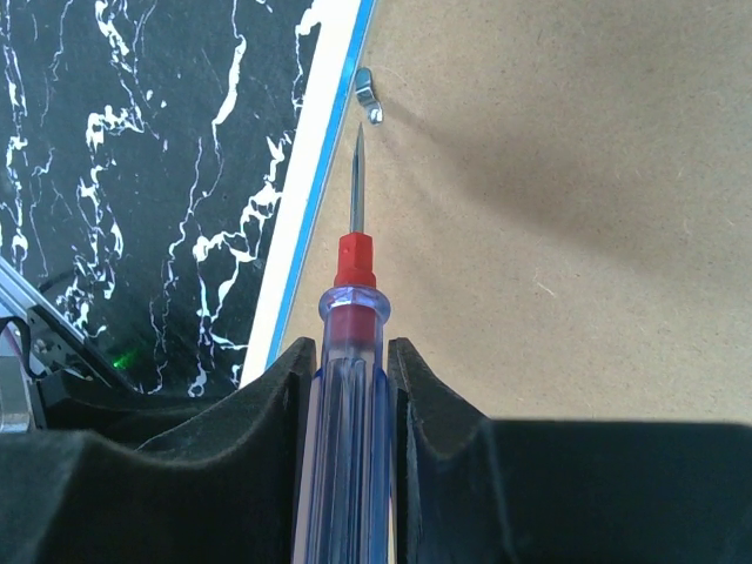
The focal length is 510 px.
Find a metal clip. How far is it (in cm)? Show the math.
Pixel: (363, 75)
Edges: (358, 68), (376, 124)
Size in the image = sqrt((376 - 358)^2 + (124 - 68)^2) = 59 px
True size: about 2.3 cm
Depth = focal length * true size / size in the image = 510 * 2.3 / 59 = 19.9 cm
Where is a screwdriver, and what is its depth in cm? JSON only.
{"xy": [346, 472], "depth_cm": 11.5}
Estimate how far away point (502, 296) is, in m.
0.209
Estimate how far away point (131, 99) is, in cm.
29.6
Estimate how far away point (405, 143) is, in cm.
20.7
